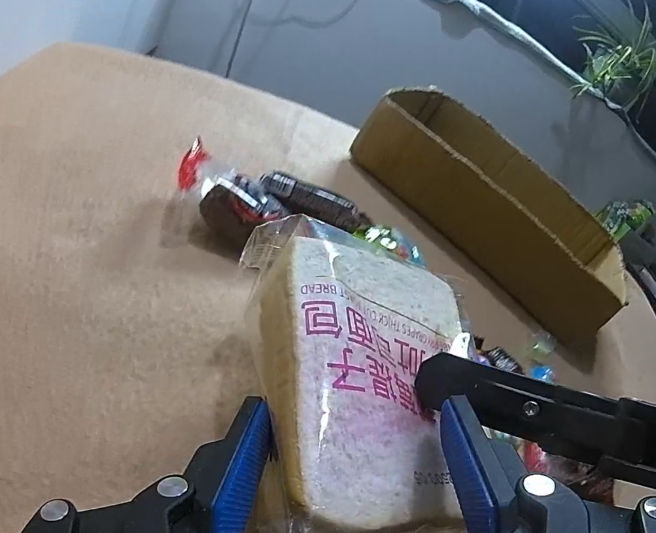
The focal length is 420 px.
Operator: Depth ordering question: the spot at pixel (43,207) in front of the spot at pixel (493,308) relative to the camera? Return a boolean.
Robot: true
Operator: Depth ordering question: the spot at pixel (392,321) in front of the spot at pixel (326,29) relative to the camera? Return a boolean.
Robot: true
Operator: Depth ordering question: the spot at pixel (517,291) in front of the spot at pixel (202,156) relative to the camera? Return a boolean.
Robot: false
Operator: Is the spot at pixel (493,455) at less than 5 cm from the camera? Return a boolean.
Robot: false
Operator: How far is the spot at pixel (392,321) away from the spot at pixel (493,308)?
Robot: 18.6 cm
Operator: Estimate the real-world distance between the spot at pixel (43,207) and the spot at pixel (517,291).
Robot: 32.6 cm
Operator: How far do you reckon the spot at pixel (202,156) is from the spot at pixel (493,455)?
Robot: 20.0 cm
